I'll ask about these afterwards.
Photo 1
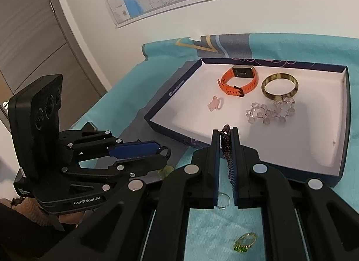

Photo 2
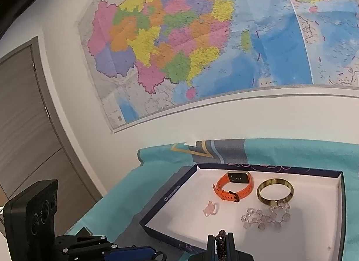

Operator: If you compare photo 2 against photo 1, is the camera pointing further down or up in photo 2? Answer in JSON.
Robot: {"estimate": "up"}
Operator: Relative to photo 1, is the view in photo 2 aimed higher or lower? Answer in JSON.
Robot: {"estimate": "higher"}
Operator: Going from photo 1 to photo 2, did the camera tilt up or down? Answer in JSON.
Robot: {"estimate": "up"}
